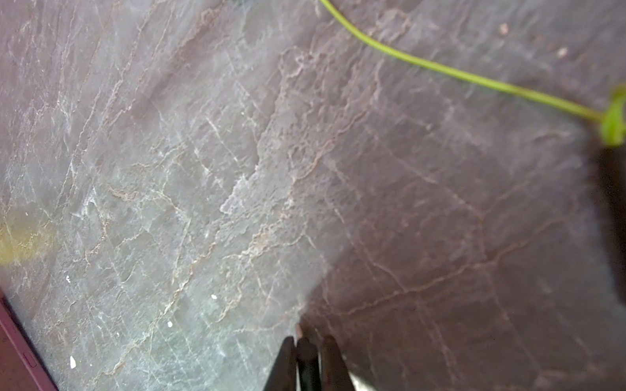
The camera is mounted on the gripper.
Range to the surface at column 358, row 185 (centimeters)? roughly 9.0 cm
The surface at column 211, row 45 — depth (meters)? roughly 0.117 m
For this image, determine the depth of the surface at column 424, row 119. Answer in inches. roughly 3.2 in
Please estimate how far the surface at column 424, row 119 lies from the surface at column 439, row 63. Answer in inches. roughly 0.6 in
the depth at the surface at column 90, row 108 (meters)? roughly 0.164 m
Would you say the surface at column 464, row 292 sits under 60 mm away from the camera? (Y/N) N
